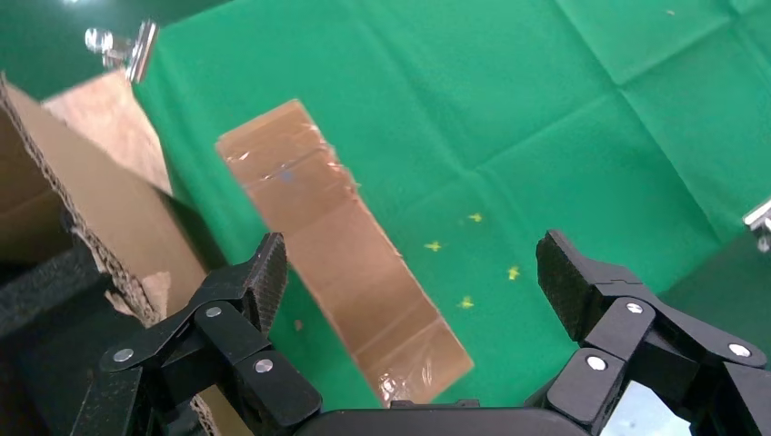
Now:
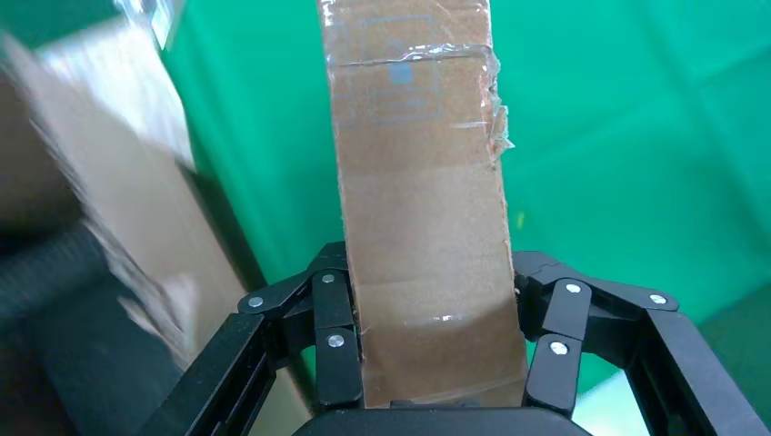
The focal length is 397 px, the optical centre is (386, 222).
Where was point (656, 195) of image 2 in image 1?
[603, 180]
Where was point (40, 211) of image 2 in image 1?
[23, 241]
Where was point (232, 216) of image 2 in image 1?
[208, 233]
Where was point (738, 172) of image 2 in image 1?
[675, 153]
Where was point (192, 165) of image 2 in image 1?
[169, 191]
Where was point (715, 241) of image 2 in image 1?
[664, 217]
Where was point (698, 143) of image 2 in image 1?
[635, 130]
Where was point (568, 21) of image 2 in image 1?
[503, 32]
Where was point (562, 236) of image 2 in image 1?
[520, 225]
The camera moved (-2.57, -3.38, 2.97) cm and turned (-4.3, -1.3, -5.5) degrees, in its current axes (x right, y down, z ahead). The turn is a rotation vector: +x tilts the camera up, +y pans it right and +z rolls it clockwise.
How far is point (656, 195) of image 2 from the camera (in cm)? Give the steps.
In image 1: (603, 180)
Lens distortion: small
With the camera's turn undone = (603, 180) rotated by (4.3, 1.3, 5.5) degrees = (621, 171)
Shift in x = 621 - 656 = -35 px
Pixels from centre = 621 - 386 = 235 px
Depth = (focal length · move right - pixels from centre · move ahead) / shift = (397 · (-2.57) - 235 · 2.97) / (-35) = (-1020.29 - 697.95) / (-35) = -1718.24 / (-35) = 49.1 cm
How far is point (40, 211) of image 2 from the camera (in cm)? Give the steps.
In image 1: (23, 241)
Lens distortion: small
With the camera's turn undone = (23, 241) rotated by (4.3, 1.3, 5.5) degrees = (40, 177)
Shift in y = 177 - 211 = -34 px
Pixels from centre = 177 - 222 = -45 px
Depth = (focal length · move down - pixels from centre · move ahead) / shift = (397 · (-3.38) - (-45) · 2.97) / (-34) = (-1341.86 - (-133.65)) / (-34) = -1208.21 / (-34) = 35.5 cm
